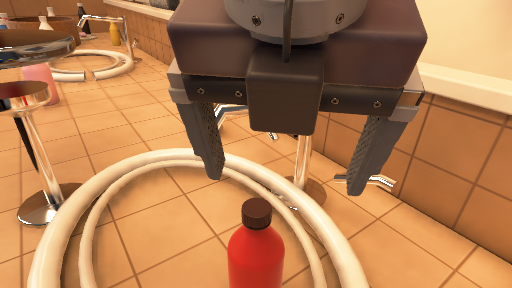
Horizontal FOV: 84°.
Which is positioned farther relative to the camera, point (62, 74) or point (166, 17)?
point (166, 17)

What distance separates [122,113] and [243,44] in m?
0.880

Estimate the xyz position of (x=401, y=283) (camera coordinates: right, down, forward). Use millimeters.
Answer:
(207, 198, 404)

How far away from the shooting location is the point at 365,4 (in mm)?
120

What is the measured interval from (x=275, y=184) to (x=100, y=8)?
9.227ft

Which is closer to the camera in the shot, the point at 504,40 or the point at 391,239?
the point at 391,239

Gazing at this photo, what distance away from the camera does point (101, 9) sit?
258.8cm

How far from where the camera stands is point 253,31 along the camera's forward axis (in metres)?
0.116

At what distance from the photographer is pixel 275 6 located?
0.103 m

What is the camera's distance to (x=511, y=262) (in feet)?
1.434

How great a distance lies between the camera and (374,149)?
18.7 centimetres

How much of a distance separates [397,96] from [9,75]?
5.189 feet

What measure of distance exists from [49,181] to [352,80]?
544 millimetres

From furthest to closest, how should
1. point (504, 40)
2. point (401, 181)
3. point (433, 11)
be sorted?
point (433, 11)
point (504, 40)
point (401, 181)

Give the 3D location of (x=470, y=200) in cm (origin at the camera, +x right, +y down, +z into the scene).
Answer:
(34.8, 9.2, 46.1)

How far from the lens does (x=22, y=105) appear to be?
0.398m

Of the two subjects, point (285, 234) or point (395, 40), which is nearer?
point (395, 40)

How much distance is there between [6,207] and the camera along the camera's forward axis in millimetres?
514

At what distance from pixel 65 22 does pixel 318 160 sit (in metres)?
1.787

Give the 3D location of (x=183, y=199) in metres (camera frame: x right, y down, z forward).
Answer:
(-0.140, 0.107, 0.548)

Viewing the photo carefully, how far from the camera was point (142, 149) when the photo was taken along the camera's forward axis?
0.708m

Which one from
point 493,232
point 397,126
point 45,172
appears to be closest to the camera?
point 397,126

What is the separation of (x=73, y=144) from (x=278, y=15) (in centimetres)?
77.5
